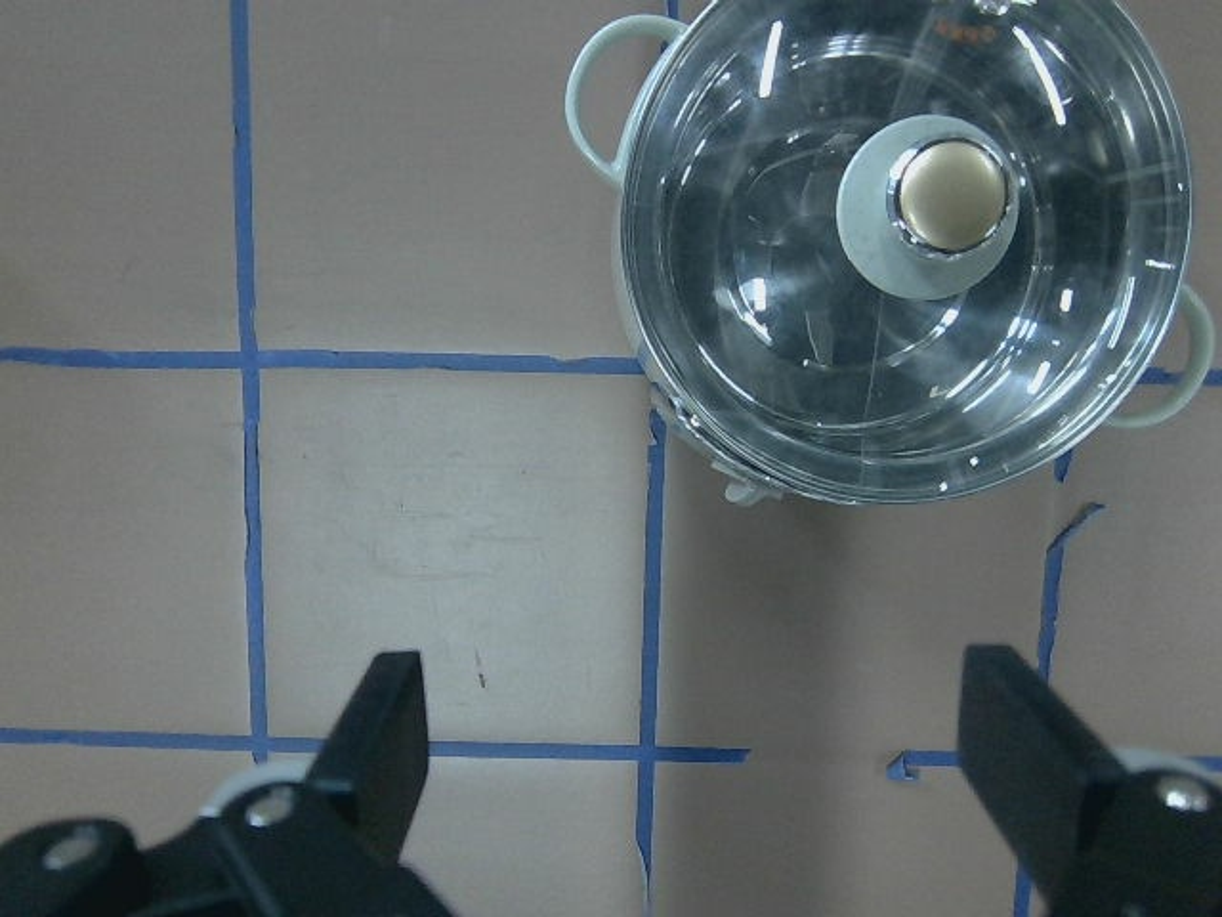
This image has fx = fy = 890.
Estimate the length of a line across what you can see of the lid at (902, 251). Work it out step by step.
Physical span ~ 23.4 cm
Endpoints: (623, 251), (1184, 251)
Span in the image = 1184 - 623 = 561 px
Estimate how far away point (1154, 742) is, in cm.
54.3
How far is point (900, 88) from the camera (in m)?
0.413
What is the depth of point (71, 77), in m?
0.496
